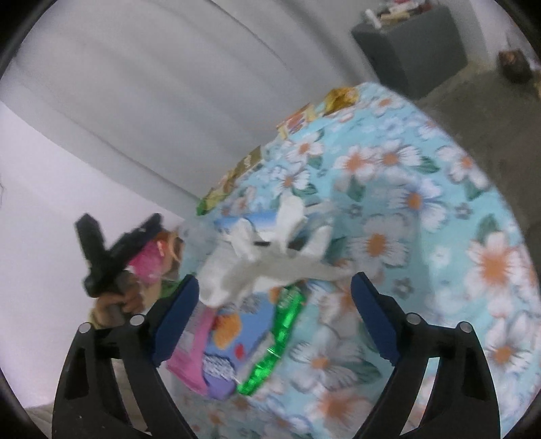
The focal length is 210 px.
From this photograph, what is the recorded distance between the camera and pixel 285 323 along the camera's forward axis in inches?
6.87

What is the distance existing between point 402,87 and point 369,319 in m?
1.092

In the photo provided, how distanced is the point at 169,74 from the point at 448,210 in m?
1.093

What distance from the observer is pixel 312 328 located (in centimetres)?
17.7

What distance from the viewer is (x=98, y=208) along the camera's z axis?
0.928 m

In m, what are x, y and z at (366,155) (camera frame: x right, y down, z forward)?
(0.107, -0.079, 0.222)

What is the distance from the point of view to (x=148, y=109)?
0.807 m

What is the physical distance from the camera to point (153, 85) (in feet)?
2.357

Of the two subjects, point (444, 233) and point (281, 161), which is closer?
point (444, 233)

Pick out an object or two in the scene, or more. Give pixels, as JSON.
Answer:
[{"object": "twisted green foil wrapper", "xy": [277, 341]}, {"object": "pink flat pouch", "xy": [193, 355]}, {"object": "crumpled white tissue paper", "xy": [267, 257]}, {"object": "blue printed packet", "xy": [227, 334]}]

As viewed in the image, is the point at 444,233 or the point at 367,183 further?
the point at 367,183

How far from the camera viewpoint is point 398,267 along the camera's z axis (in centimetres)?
15.0

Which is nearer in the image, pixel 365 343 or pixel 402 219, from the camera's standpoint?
pixel 365 343

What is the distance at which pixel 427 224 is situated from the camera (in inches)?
5.71

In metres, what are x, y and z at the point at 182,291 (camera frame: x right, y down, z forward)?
(-0.045, 0.034, 0.089)

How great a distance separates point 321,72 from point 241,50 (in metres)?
0.378

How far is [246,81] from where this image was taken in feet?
2.642

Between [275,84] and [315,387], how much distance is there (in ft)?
3.483
